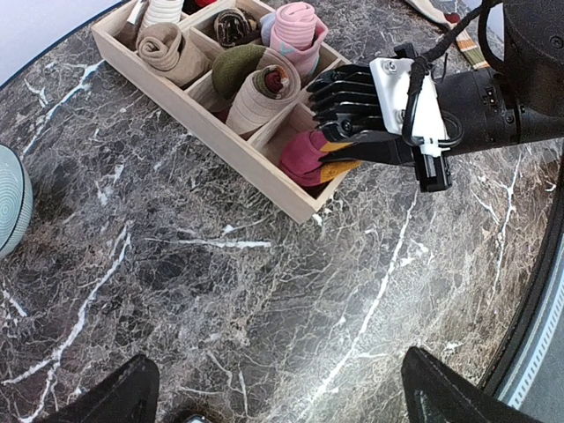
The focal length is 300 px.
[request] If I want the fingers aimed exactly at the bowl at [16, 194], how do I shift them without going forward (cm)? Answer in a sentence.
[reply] The alignment correction needed for the bowl in the gripper's own frame is 22.3 cm to the left and 2.3 cm up.
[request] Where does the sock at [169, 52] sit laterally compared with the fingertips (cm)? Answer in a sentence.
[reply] The lateral offset of the sock at [169, 52] from the gripper fingertips is 9.1 cm to the left.
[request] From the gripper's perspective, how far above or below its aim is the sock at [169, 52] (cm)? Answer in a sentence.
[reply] The up/down move of the end effector in its own frame that lines it up with the sock at [169, 52] is 12.1 cm up.
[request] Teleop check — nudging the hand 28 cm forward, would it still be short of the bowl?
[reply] no
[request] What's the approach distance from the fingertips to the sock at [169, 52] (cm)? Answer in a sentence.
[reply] The sock at [169, 52] lies ahead of the gripper tips, along the gripper axis, by 19.1 cm.
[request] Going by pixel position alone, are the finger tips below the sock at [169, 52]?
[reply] Yes.
